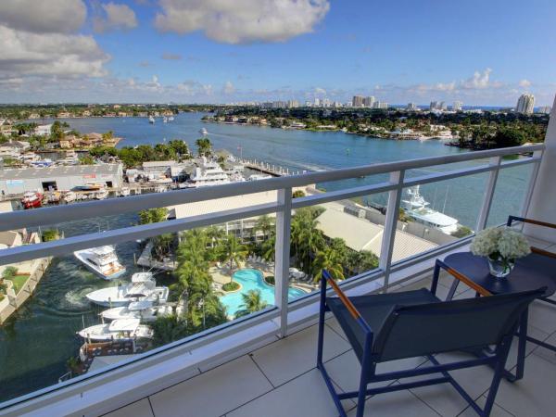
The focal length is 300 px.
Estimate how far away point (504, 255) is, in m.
1.623
